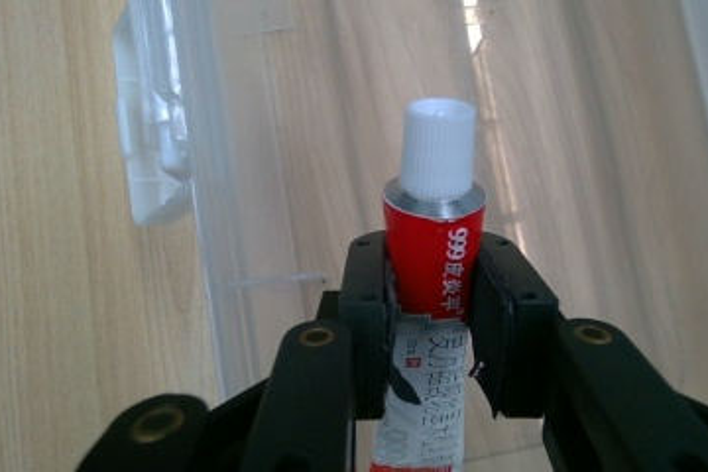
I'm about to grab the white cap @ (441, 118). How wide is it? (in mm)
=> 14 mm
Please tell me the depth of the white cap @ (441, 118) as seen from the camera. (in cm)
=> 8.0 cm
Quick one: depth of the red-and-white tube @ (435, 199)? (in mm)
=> 86 mm
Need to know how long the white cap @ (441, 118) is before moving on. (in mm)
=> 19 mm
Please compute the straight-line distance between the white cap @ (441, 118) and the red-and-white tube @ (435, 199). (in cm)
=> 1.6 cm
